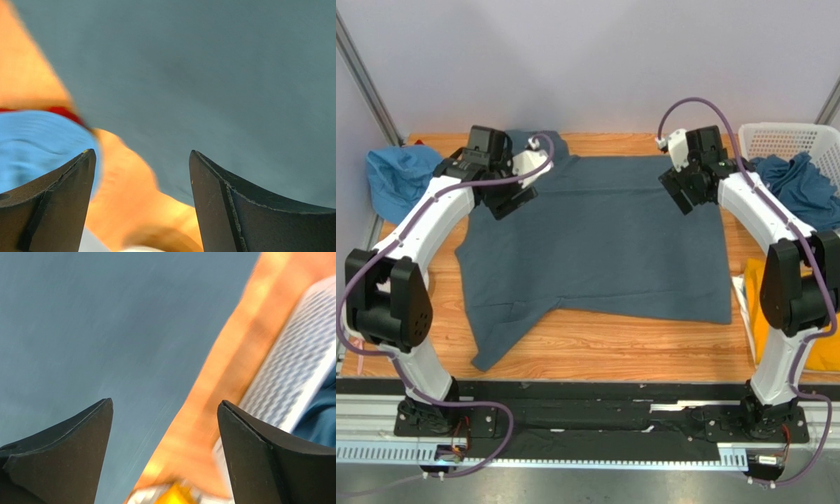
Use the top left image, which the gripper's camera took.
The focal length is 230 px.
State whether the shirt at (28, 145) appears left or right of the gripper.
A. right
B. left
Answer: B
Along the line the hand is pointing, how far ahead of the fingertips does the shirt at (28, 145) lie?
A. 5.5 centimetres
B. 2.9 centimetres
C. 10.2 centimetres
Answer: C
